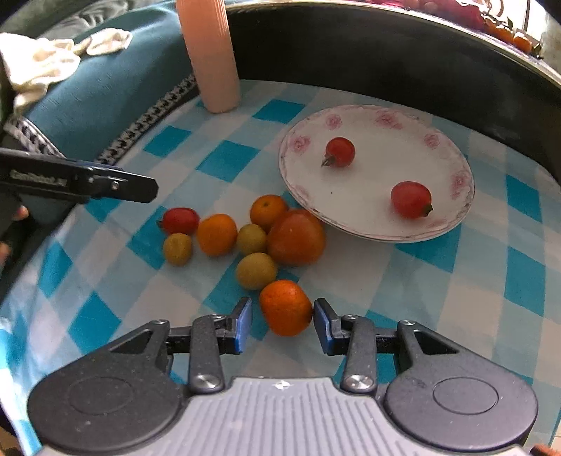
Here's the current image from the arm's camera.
In a depth map from this camera where larger values mean farther, would the tall pink ribbed cup have a smaller value than the small round orange fruit at <285, 307>?
Answer: no
A rope from the camera is just long enough to reach the small round orange fruit at <285, 307>. Would it reach the tall pink ribbed cup too?
Answer: no
